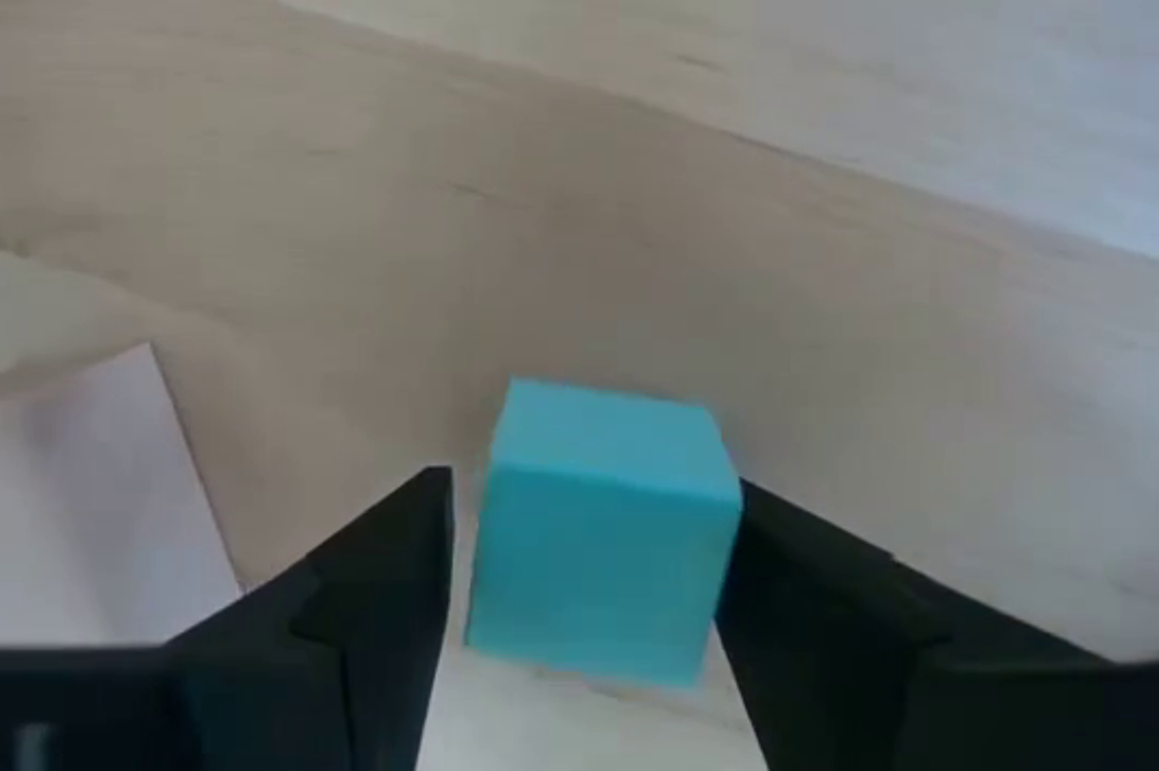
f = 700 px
<question>If the image were mirrored left-to-right, which side would the pale tan block at pixel (35, 501) be on relative to the teal block at pixel (596, 527), left or right?
a) left
b) right</question>
<answer>b)</answer>
<question>Which side of the pale tan block at pixel (35, 501) is the midpoint between the teal block at pixel (596, 527) and the pale tan block at pixel (35, 501), left or right?
a) right
b) left</question>
<answer>a)</answer>
